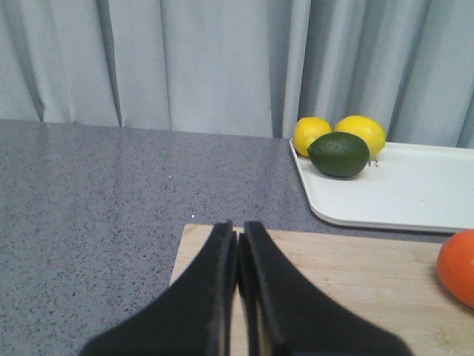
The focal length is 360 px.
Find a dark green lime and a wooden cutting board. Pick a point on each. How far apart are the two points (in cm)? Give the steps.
Dark green lime: at (338, 153), depth ≈ 50.9 cm
Wooden cutting board: at (384, 279), depth ≈ 33.0 cm
Gap in the image plane ≈ 11.8 cm
Depth gap = 50.9 - 33.0 = 17.9 cm
Total distance = √(gap in the image plane² + depth gap²) = √(11.8² + 17.9²) = 21.4 cm
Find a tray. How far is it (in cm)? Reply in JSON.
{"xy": [417, 187], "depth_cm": 53.2}
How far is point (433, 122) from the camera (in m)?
0.688
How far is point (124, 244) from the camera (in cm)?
36.6
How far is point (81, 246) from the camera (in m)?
0.358
